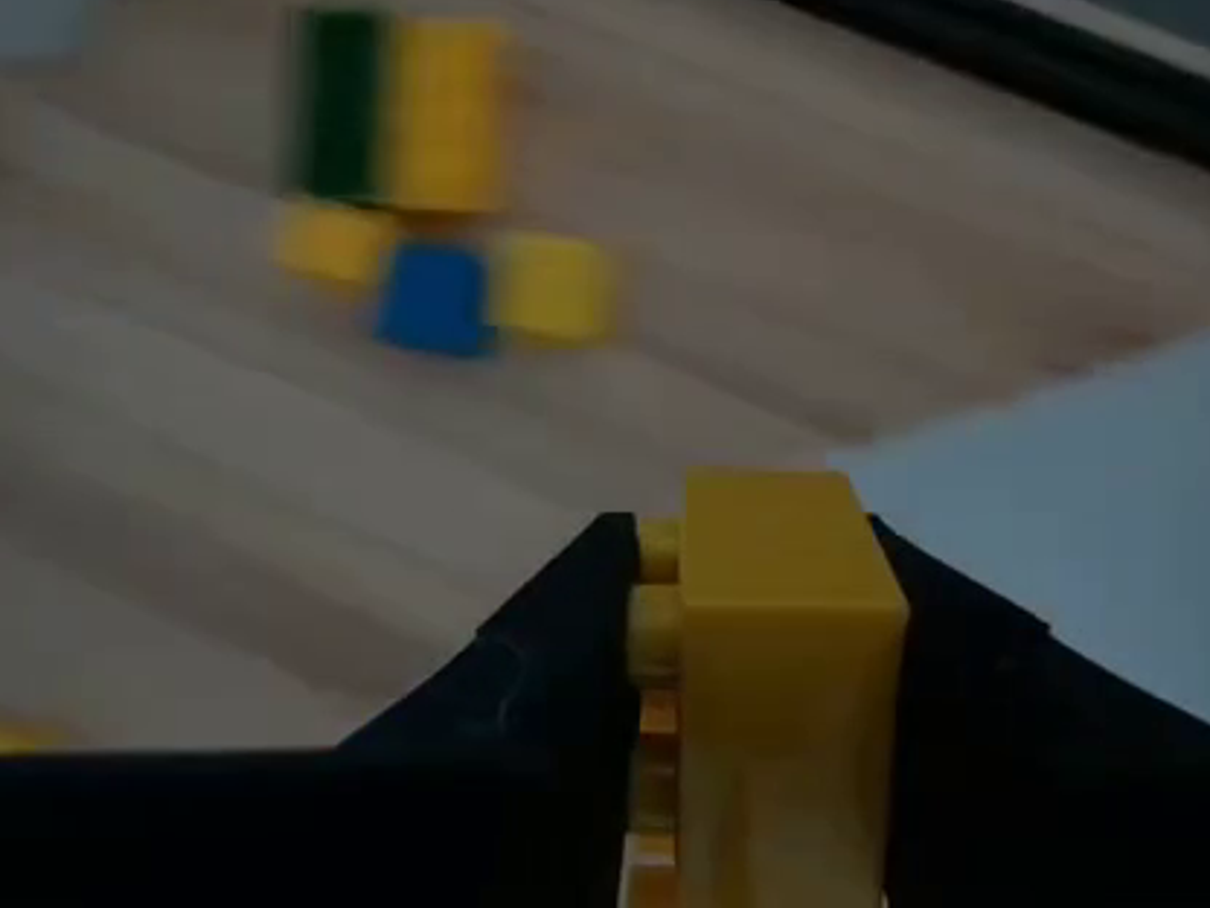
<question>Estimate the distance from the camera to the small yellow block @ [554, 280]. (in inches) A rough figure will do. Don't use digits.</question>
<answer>eleven inches</answer>
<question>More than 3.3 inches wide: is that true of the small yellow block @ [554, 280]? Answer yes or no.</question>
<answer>no</answer>
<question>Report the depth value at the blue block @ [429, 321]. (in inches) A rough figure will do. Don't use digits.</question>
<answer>eleven inches</answer>
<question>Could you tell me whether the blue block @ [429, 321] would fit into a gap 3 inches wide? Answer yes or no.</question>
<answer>yes</answer>
